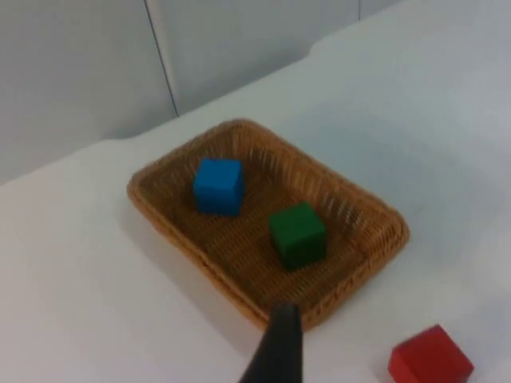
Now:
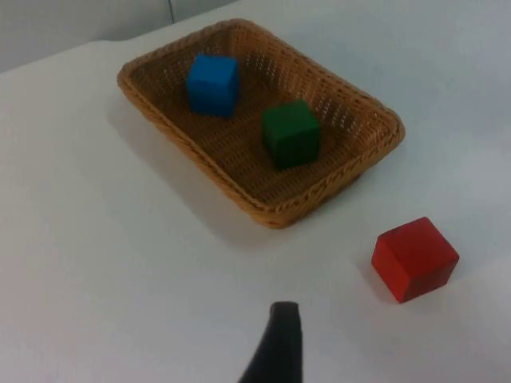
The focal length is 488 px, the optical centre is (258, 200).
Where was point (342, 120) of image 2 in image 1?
[347, 215]
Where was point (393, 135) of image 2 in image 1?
[398, 237]
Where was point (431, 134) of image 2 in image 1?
[435, 222]
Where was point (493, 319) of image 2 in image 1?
out of view
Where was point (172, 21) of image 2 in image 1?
[176, 113]
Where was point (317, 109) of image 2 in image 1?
[322, 205]
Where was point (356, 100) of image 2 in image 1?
[359, 200]
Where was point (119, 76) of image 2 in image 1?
[128, 187]
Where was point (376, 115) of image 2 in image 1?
[380, 214]
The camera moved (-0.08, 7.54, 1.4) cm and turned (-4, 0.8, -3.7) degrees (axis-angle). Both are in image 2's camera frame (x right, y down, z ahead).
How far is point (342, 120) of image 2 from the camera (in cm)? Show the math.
In image 1: (347, 215)
Lens distortion: small
Corrected for the turn = (347, 215) rotated by (4, -0.8, 3.7) degrees = (340, 186)
Parallax in y = 186 - 120 = 66 px
Pixels from centre = 186 - 200 = -14 px
Depth = (focal length · move down - pixels from centre · move ahead) / parallax = (488 · 7.54 - (-14) · 1.4) / 66 = (3679.52 - (-19.6)) / 66 = 3699.12 / 66 = 56.0 cm
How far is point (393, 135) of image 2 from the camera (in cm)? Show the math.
In image 1: (398, 237)
Lens distortion: small
Corrected for the turn = (398, 237) rotated by (4, -0.8, 3.7) degrees = (389, 211)
Parallax in y = 211 - 135 = 76 px
Pixels from centre = 211 - 200 = 11 px
Depth = (focal length · move down - pixels from centre · move ahead) / parallax = (488 · 7.54 - 11 · 1.4) / 76 = (3679.52 - 15.4) / 76 = 3664.12 / 76 = 48.2 cm
